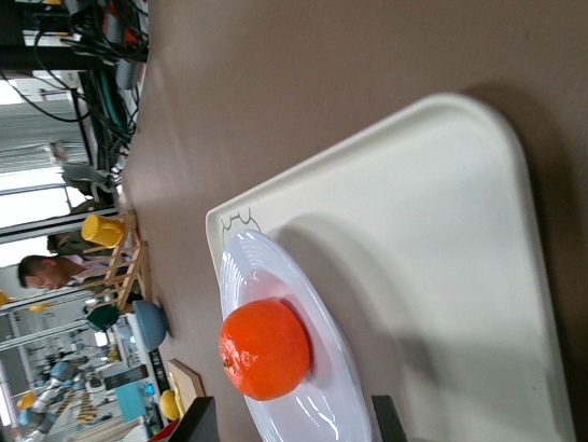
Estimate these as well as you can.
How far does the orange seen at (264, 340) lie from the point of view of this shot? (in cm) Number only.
29.1
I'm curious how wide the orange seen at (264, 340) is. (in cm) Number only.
6.4
